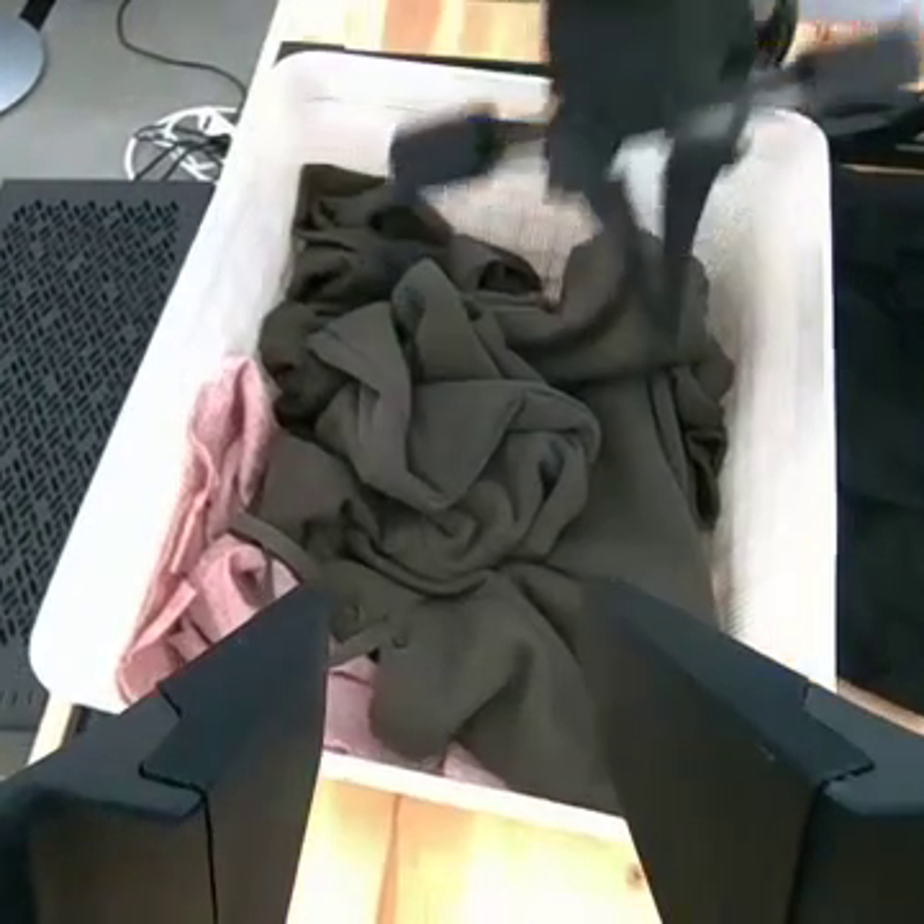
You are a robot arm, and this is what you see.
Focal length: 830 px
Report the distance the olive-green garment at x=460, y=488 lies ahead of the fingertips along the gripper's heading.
Roughly 285 mm
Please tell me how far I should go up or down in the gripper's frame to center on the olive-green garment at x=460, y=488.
93 mm down
